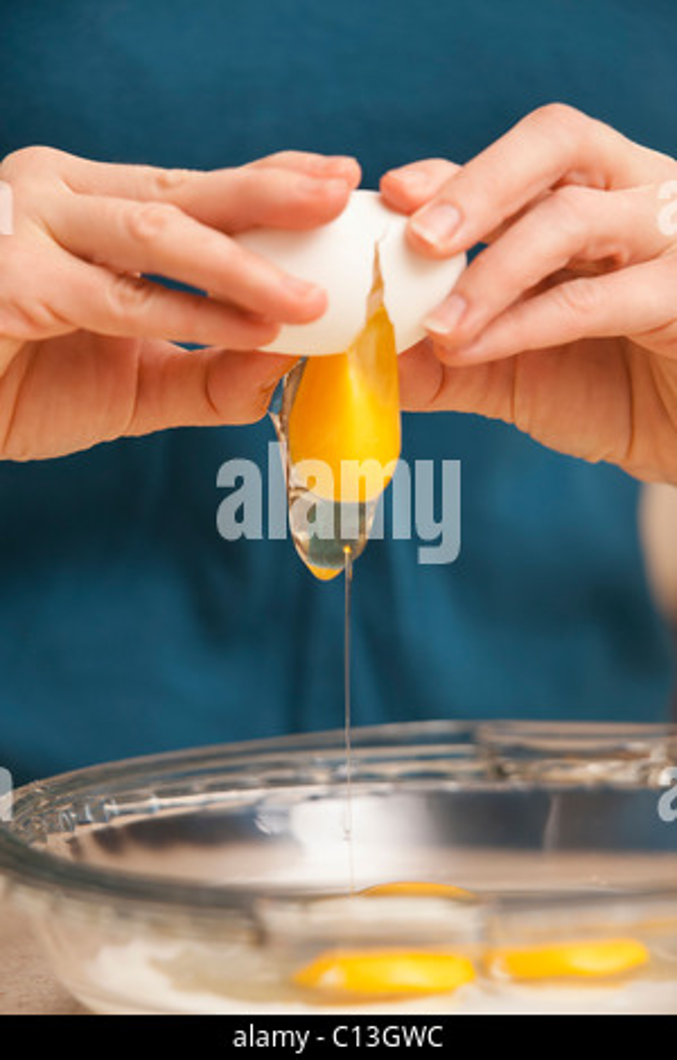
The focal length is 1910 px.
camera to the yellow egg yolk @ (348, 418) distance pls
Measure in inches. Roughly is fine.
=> About 19 inches.
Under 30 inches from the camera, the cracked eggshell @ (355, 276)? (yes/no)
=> Yes.
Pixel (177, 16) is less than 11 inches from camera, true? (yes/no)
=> No.
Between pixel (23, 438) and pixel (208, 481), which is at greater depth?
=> Pixel (208, 481).
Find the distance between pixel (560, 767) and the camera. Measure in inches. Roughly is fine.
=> About 21 inches.
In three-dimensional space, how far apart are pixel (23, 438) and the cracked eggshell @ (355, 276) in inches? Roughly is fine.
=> About 6 inches.
